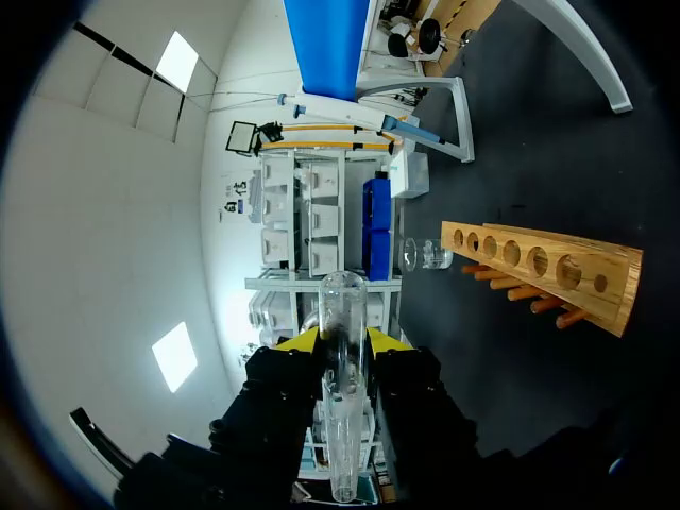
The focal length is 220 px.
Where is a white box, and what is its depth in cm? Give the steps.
Position in the image: (324, 220)
Endpoints: (324, 205), (324, 236)
Size in pixels = 236 - 205 = 31 px
True size ≈ 24.3 cm
Distance from the camera = focal length × true size / size in pixels = 220 × 24.3 / 31 = 172.5 cm
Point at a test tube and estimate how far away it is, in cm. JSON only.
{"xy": [338, 377], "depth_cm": 11.3}
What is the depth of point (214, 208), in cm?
229.0
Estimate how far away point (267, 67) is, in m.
2.040
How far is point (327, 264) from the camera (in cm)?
183.9
